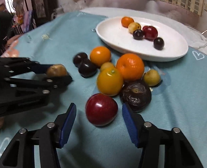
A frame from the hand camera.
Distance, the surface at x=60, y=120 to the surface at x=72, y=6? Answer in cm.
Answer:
127.2 cm.
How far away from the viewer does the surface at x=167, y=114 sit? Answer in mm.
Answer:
122 mm.
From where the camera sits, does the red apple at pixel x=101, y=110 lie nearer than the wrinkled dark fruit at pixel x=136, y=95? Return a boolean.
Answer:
True
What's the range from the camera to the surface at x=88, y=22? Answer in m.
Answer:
0.357 m.
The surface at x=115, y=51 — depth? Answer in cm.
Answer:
21.3 cm.
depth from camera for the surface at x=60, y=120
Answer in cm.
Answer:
8.2 cm.
